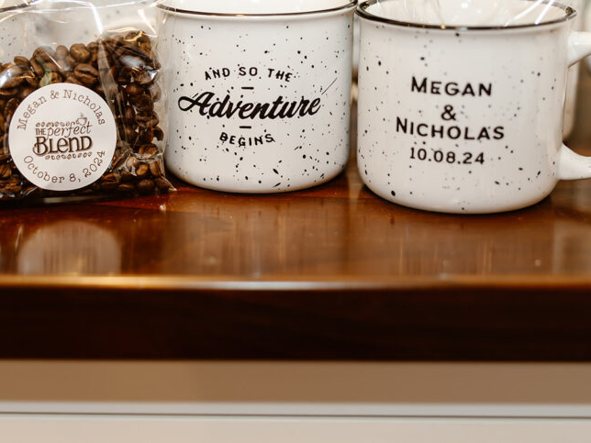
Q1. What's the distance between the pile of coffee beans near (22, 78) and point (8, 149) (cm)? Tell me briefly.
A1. About 3.0 centimetres, straight-line.

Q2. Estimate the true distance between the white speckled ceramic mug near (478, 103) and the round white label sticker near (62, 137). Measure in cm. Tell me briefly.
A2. Around 17.5 centimetres, point to point.

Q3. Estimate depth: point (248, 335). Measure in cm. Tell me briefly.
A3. Depth: 51.1 centimetres.

